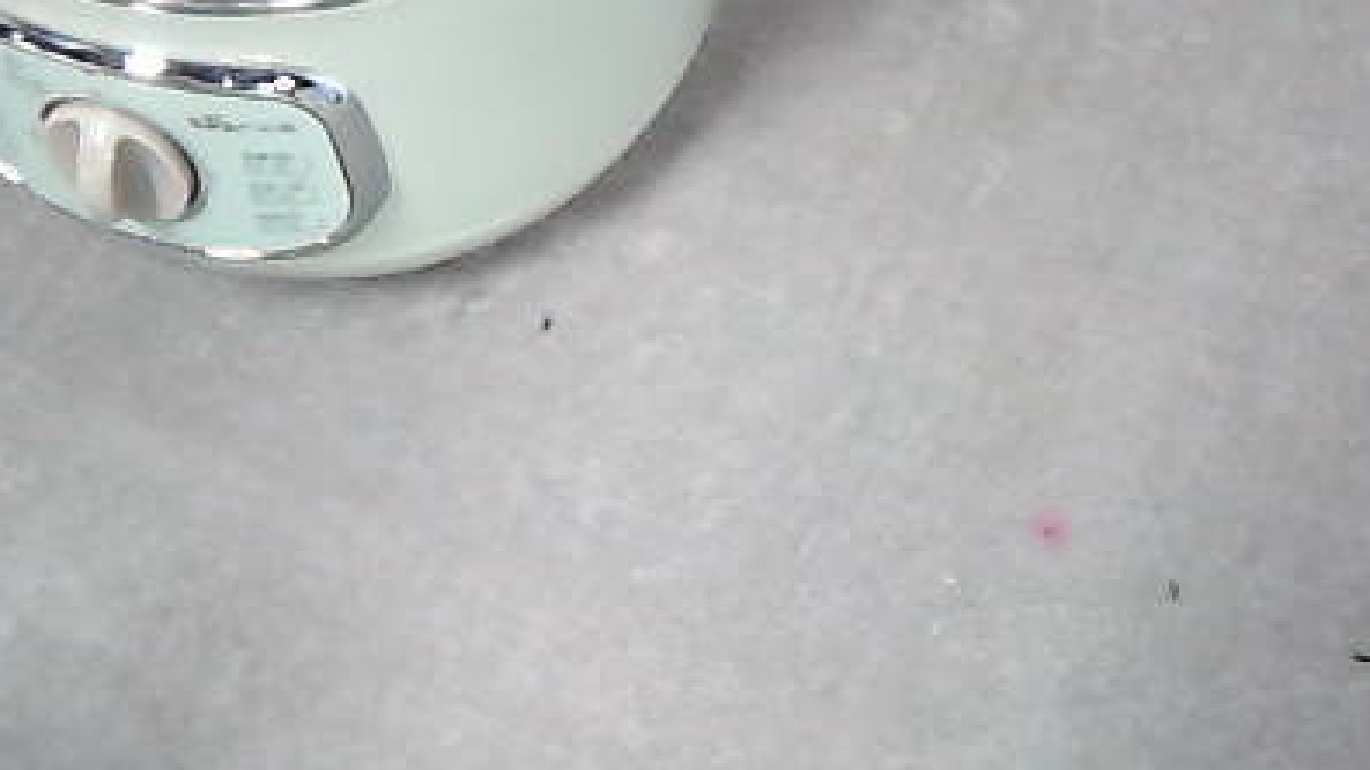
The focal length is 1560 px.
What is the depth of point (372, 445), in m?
0.47
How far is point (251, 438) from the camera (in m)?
0.47
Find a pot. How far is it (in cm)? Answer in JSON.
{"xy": [345, 74], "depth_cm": 37.1}
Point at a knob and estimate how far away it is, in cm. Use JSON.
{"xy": [126, 171], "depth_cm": 39.0}
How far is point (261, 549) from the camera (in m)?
0.46
